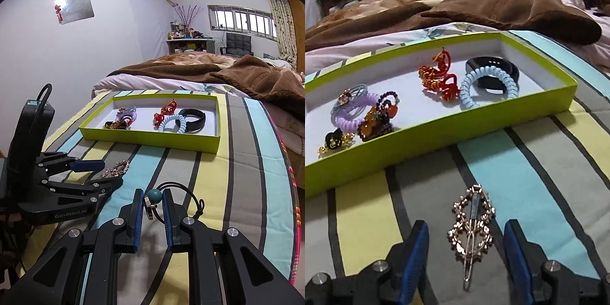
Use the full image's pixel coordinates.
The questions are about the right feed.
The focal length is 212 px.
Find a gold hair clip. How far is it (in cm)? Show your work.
Pixel: (471, 232)
Opposite edges: (447, 235), (492, 238)
Apparent size = sqrt((492 - 447)^2 + (238 - 235)^2) = 45 px
Actual size ≈ 2.7 cm
Distance from the camera = focal length * actual size / apparent size = 212 * 2.7 / 45 = 12.7 cm
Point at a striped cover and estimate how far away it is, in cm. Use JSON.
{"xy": [537, 155], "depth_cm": 16.1}
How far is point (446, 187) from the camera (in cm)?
14.4
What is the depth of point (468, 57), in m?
0.257
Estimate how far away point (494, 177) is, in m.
0.149
